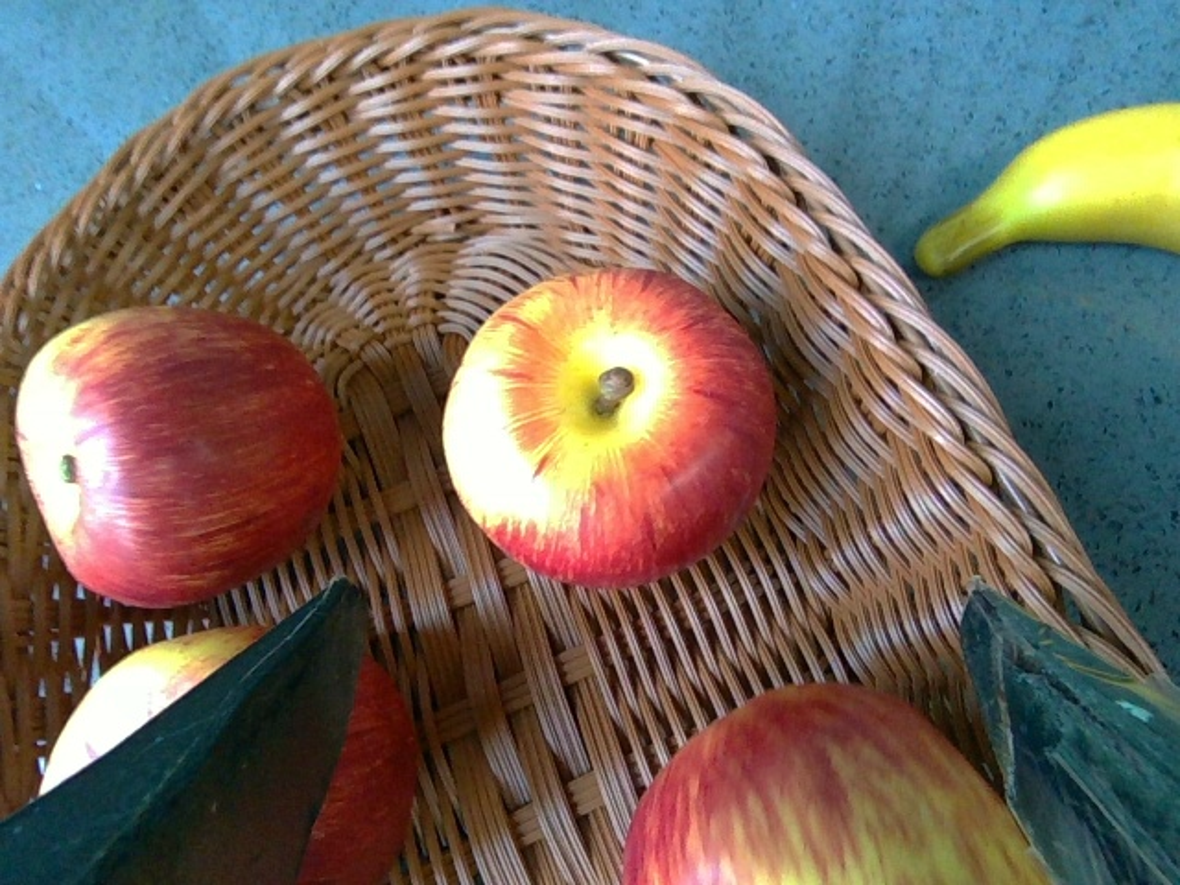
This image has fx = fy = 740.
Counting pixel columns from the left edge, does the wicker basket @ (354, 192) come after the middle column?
no
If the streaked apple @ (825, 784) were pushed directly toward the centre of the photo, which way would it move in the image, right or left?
left
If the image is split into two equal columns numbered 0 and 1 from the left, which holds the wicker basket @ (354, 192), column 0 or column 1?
column 0
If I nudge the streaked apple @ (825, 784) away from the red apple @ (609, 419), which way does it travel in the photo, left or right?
right
